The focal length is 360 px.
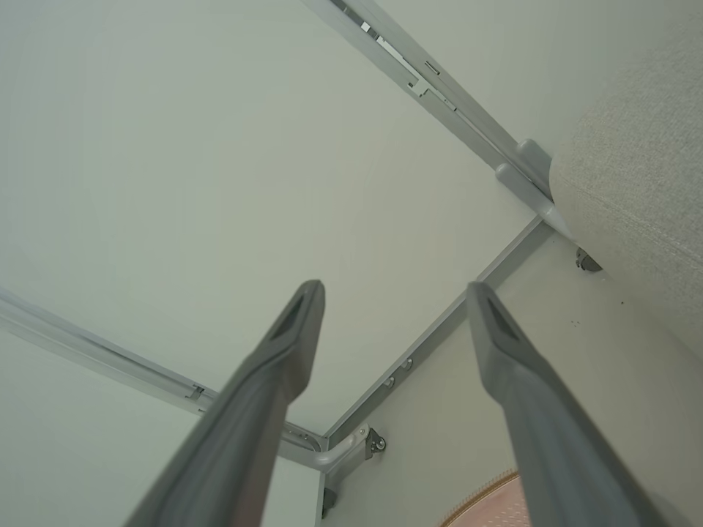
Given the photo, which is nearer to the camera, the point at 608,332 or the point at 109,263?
the point at 608,332

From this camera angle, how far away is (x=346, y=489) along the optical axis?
3.371ft

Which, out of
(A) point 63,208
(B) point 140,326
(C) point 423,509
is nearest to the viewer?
(C) point 423,509

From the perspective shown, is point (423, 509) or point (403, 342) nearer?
point (423, 509)

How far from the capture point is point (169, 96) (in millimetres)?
739

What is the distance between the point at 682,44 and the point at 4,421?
1168 mm

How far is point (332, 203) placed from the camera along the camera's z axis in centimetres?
82.3

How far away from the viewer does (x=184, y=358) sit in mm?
1019

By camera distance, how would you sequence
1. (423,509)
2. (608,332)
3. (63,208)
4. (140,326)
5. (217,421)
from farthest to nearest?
(140,326)
(63,208)
(423,509)
(608,332)
(217,421)

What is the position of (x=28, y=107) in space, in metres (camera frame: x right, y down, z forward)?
(-0.659, -0.319, 0.753)

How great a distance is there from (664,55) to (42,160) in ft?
3.55

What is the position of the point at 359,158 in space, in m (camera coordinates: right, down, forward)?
(0.018, -0.228, 0.779)

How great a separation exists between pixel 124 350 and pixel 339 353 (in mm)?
578

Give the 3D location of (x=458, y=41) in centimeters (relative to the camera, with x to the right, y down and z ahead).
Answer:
(20.7, -43.2, 67.0)

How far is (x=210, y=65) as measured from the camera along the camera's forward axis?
71.2 centimetres

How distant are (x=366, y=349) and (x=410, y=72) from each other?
0.69 m

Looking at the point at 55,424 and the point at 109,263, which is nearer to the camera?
the point at 55,424

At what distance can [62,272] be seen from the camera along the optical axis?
91.6 centimetres

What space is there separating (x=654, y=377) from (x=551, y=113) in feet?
1.77

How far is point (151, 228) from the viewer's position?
859mm

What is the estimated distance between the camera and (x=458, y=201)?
809 millimetres

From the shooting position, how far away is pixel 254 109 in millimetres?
745

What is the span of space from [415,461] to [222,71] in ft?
3.12
